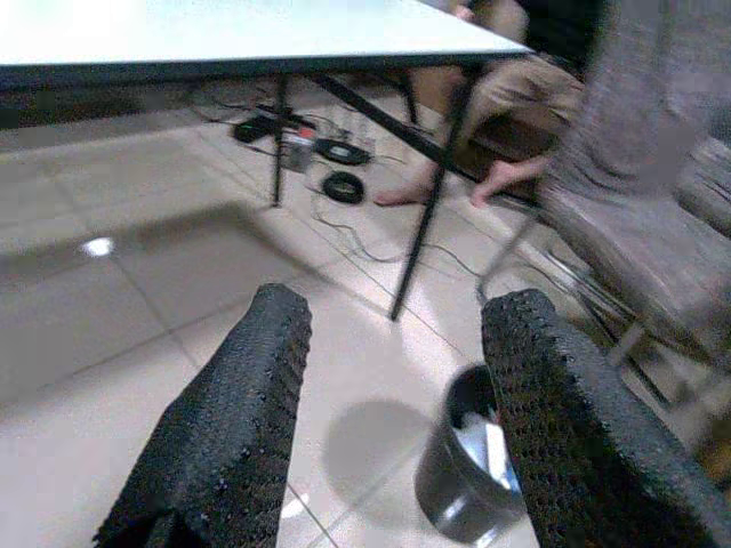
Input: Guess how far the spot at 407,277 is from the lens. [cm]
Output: 111.2 cm
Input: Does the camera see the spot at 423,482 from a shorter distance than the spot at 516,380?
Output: no
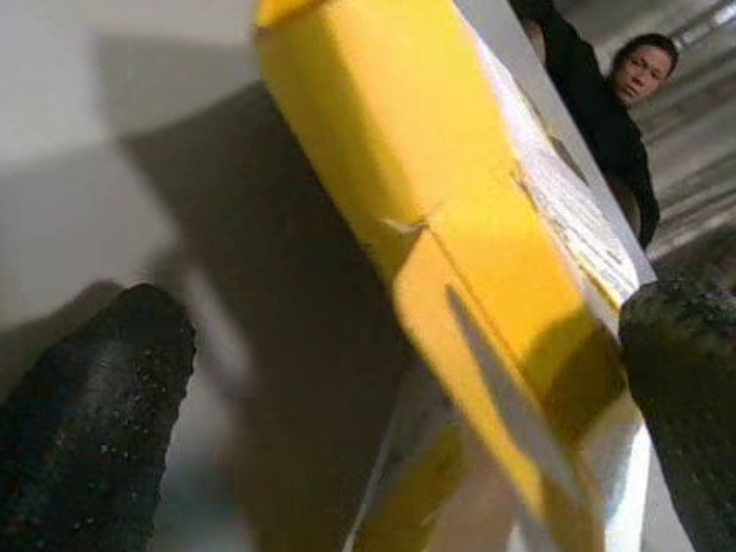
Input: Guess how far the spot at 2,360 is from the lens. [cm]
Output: 8.5 cm
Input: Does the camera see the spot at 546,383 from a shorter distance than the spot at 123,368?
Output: no
